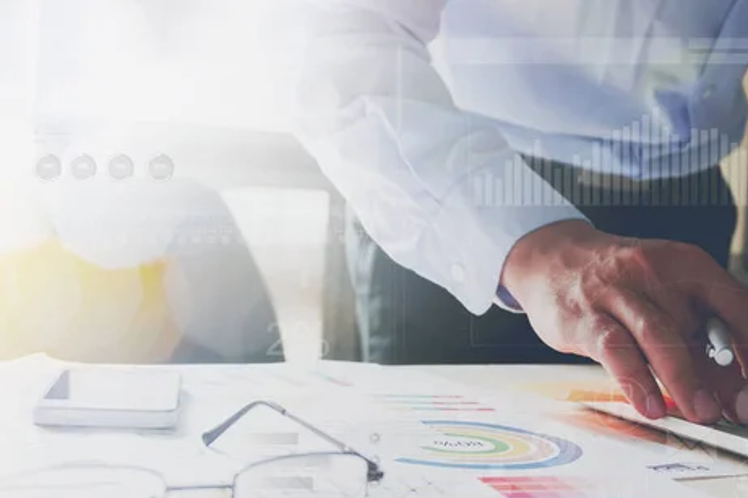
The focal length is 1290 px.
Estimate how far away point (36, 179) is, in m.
0.977
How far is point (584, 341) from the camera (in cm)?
103.0
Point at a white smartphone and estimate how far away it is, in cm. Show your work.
Pixel: (111, 399)
Edges: (38, 403), (179, 396)
Apparent size = sqrt((179 - 38)**2 + (403 - 396)**2) = 141 px
True size ~ 11.0 cm
Depth = focal length * true size / apparent size = 1290 * 11.0 / 141 = 100.6 cm
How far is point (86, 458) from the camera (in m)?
0.931
